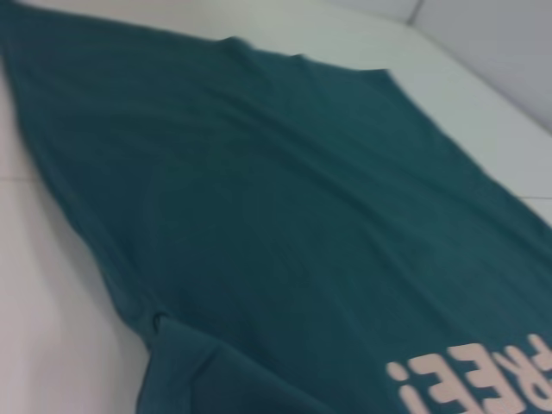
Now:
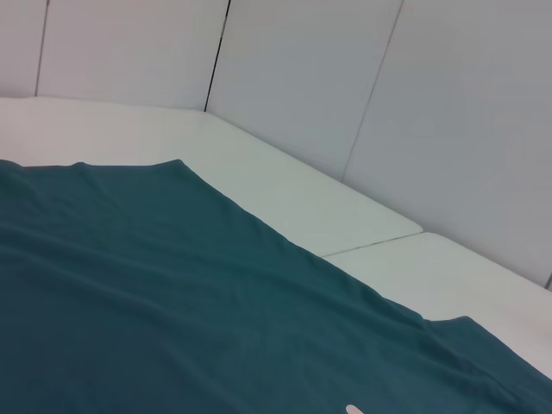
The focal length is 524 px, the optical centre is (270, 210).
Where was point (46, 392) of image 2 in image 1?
[281, 242]
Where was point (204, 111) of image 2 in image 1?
[409, 25]
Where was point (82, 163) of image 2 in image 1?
[302, 56]
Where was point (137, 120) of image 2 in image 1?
[347, 23]
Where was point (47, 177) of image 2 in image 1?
[274, 63]
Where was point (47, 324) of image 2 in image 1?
[280, 189]
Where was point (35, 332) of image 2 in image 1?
[271, 193]
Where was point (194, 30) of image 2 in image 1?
out of view
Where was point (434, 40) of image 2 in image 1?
out of view
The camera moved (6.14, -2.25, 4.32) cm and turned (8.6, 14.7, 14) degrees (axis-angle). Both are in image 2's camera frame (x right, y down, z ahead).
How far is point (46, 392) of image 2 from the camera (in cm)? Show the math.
Match in image 1: (281, 242)
Lens distortion: small
Corrected for the turn = (281, 242) rotated by (-8.6, -14.7, -14) degrees = (162, 337)
Parallax in x = 162 − 46 = 116 px
Pixels from centre = 162 − 270 = -108 px
Depth = (focal length × move right − pixels from centre × move ahead) / parallax = (524 × 6.14 − (-108) × 4.32) / 116 = (3217.36 − (-466.56)) / 116 = 3683.92 / 116 = 31.8 cm
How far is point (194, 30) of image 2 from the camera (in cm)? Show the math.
Match in image 1: out of view, so can't triangulate
Depth by eye ≈ 108.0 cm
